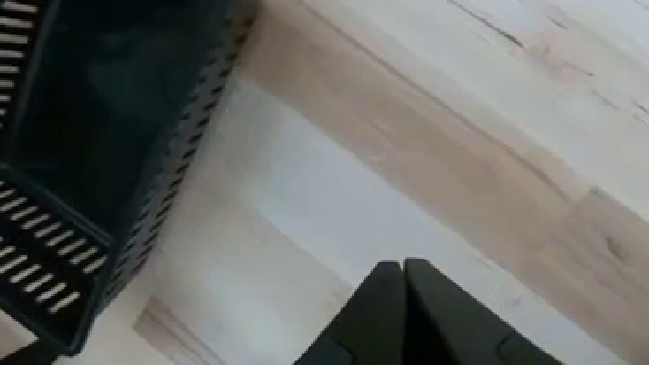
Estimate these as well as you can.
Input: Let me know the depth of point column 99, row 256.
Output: 25.1 centimetres
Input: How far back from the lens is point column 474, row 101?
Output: 20.0 centimetres
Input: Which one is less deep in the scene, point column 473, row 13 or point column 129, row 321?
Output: point column 473, row 13
